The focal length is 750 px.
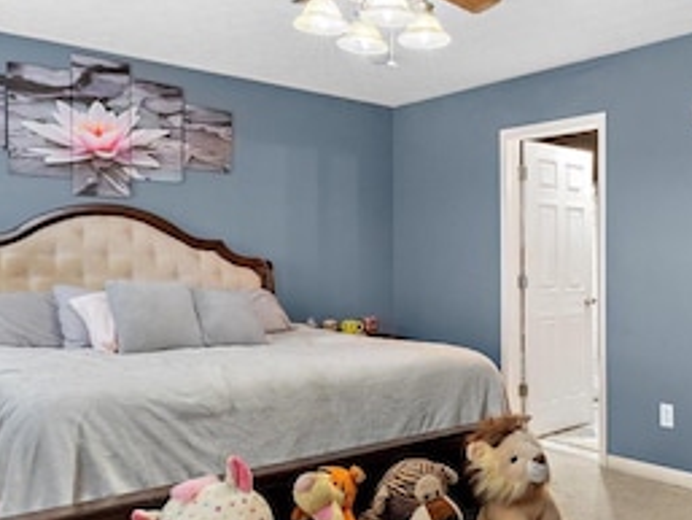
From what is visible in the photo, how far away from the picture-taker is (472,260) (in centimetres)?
521

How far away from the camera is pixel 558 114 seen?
4555 mm

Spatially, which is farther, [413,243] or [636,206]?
[413,243]

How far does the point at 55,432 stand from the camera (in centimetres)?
242

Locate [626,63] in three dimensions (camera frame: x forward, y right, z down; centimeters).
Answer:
(413, 163, -114)

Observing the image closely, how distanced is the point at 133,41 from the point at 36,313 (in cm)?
158

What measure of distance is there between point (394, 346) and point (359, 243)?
2.10m

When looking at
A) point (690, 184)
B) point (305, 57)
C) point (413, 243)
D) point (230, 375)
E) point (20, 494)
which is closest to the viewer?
point (20, 494)

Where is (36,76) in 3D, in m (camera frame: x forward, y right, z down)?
(4.66, -1.63, -1.01)

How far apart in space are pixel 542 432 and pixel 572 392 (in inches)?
17.9

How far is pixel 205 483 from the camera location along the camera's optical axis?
91.8 inches

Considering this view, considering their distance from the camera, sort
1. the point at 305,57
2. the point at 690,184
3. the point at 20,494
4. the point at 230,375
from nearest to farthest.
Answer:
the point at 20,494 < the point at 230,375 < the point at 690,184 < the point at 305,57

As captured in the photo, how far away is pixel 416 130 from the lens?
5.72 metres

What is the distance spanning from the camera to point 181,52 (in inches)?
187

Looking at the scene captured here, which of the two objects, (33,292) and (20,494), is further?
(33,292)

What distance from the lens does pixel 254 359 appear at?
3246 mm

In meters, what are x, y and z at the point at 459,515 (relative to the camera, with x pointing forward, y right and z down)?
(2.52, 0.40, 0.87)

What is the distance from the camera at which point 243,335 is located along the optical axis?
13.3ft

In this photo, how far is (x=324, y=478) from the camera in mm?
2456

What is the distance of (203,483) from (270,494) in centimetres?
37

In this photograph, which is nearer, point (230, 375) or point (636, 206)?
point (230, 375)

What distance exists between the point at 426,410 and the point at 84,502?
4.29 ft

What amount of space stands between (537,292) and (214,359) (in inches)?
102
